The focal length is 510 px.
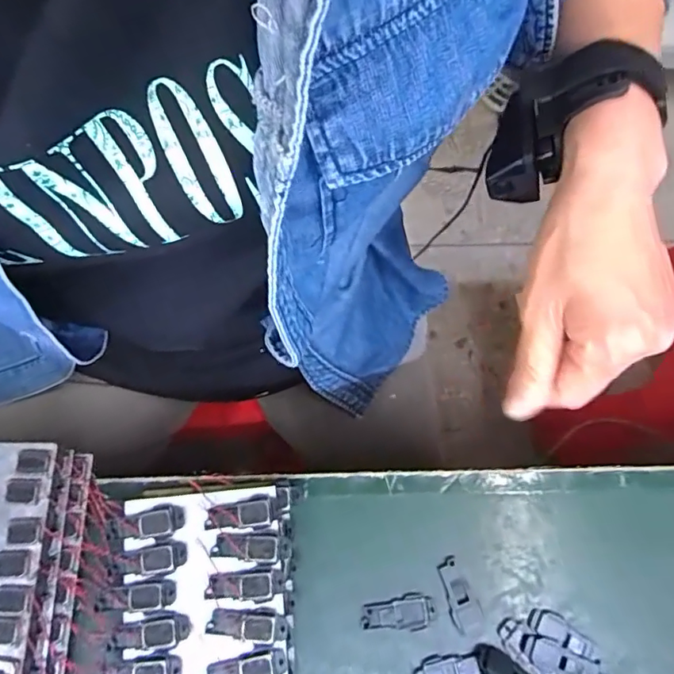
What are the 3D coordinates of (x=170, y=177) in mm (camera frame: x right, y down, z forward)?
(-61, -59, 189)

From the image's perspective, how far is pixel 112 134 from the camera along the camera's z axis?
173mm

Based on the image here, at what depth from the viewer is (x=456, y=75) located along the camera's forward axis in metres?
0.18

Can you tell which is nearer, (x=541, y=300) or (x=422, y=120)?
(x=422, y=120)

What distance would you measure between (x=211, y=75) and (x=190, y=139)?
2.3 centimetres

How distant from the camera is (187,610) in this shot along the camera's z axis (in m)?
0.26

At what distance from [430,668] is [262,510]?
0.12 m

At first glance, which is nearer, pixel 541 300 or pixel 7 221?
pixel 7 221

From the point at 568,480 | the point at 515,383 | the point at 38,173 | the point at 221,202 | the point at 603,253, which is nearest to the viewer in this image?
the point at 38,173

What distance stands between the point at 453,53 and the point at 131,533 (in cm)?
26.6

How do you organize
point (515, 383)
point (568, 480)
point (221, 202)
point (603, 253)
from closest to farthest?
point (221, 202)
point (603, 253)
point (515, 383)
point (568, 480)

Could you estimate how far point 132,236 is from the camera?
205 mm

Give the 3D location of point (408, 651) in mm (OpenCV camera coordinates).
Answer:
(38, 168, 275)

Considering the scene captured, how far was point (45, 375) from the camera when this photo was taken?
42.9cm

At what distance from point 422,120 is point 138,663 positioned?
278mm

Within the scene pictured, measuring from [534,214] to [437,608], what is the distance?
978mm

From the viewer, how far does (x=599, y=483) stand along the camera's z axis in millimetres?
303

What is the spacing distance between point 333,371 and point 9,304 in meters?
0.25

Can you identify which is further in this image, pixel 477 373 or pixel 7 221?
pixel 477 373

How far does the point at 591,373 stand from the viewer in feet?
0.80

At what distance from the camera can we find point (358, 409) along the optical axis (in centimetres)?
48.8

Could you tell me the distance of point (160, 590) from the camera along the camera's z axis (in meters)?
0.26

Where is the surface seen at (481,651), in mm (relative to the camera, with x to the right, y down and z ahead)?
(77, 168, 276)
